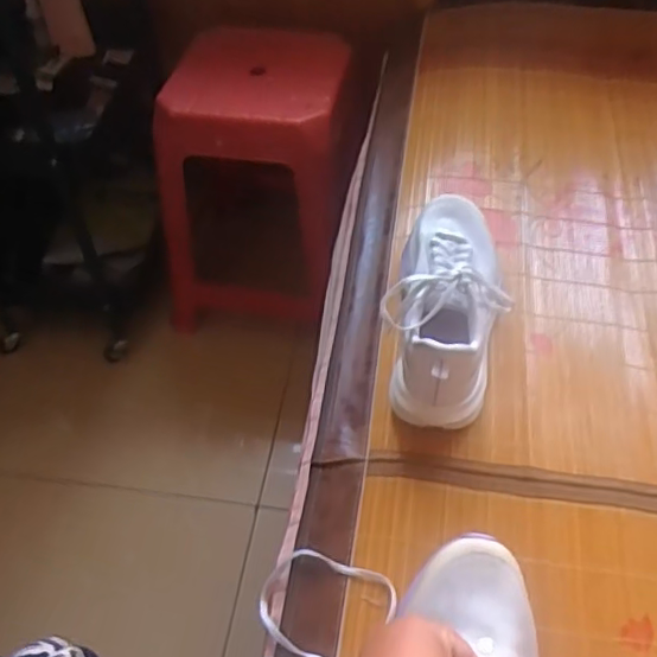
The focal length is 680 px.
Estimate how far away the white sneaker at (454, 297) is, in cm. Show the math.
Opposite edges: (475, 205), (411, 424)
Actual size parallel to the image plane ≈ 21.6 cm
Apparent size = sqrt((475 - 411)^2 + (424 - 205)^2) = 228 px
Depth = focal length * actual size / apparent size = 680 * 21.6 / 228 = 64.4 cm
